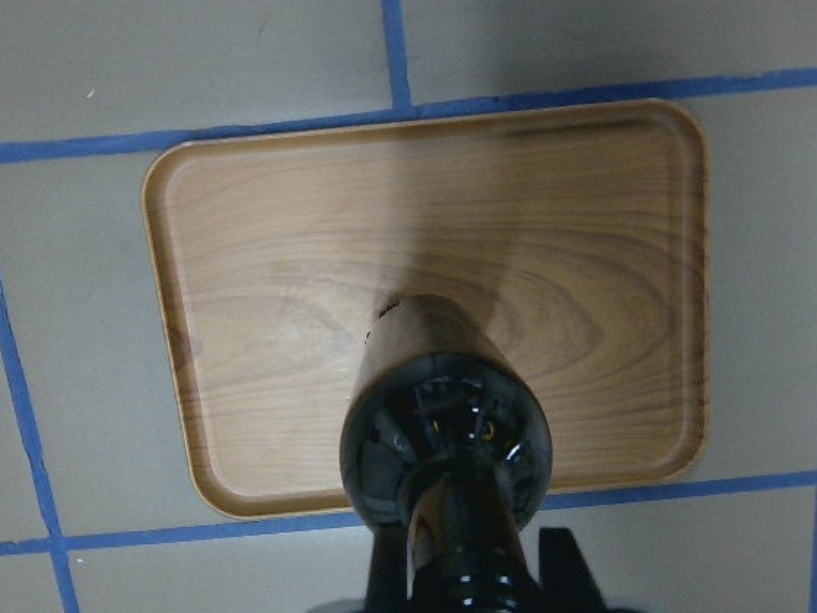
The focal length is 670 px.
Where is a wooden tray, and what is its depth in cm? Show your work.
Position in the image: (553, 219)
Edge pixels: (166, 334), (705, 287)
Apparent size = sqrt((705 - 166)**2 + (334 - 287)**2) = 541 px
Real size ~ 31.5 cm
Distance = focal length * real size / apparent size = 670 * 31.5 / 541 = 39.0 cm
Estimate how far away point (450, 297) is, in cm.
39.0
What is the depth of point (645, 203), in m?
0.38
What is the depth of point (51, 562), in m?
0.43
